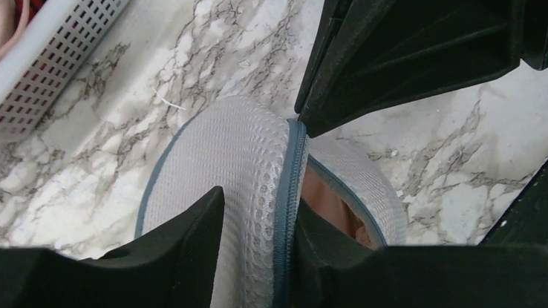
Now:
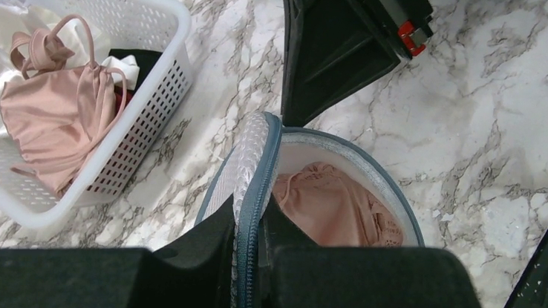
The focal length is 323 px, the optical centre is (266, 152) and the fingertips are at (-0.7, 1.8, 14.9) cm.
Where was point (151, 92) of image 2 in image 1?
[73, 3]
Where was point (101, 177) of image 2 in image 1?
out of view
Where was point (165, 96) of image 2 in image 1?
[93, 11]
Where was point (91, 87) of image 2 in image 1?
out of view
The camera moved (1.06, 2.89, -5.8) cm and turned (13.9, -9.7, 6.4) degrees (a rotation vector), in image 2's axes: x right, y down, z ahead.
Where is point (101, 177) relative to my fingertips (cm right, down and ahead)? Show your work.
Match in image 1: out of view, so can't triangulate
Depth by eye ≈ 32.6 cm
Right of the camera = (x − centre x) × depth ÷ focal length = (101 − 266) × 32.6 ÷ 323 = -16.7 cm
Down from the camera = (y − centre y) × depth ÷ focal length = (177 − 152) × 32.6 ÷ 323 = 2.5 cm
Offset = (right, down, depth) − fingertips = (-16.7, 2.5, 32.6) − (-0.7, 1.8, 14.9) = (-16.0, 0.7, 17.7) cm
Is that point where the fingertips would close? no
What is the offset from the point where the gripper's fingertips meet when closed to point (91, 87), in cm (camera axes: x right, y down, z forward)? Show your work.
Match in image 1: out of view, so can't triangulate
Depth by eye ≈ 30.7 cm
Right of the camera ≈ -16.8 cm
Down from the camera ≈ -6.3 cm
Offset = (right, down, depth) − fingertips = (-16.8, -6.3, 30.7) − (-0.7, 1.8, 14.9) = (-16.1, -8.1, 15.8) cm
Is that point where the fingertips would close? no
